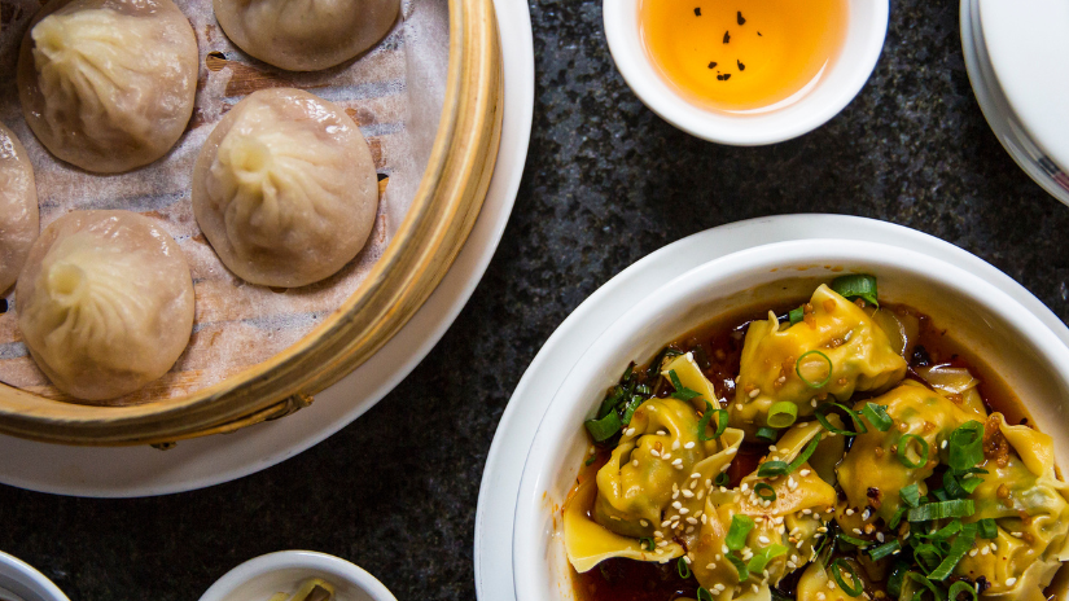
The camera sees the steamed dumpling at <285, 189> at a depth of 314 mm.
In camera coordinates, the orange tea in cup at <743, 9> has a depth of 347 mm.
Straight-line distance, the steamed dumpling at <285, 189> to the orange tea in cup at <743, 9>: 143 mm.
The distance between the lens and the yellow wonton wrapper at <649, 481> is 324 mm.
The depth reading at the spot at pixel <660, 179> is 358 mm.
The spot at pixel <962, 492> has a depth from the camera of 329 mm.
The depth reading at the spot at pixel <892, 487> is 329 mm.
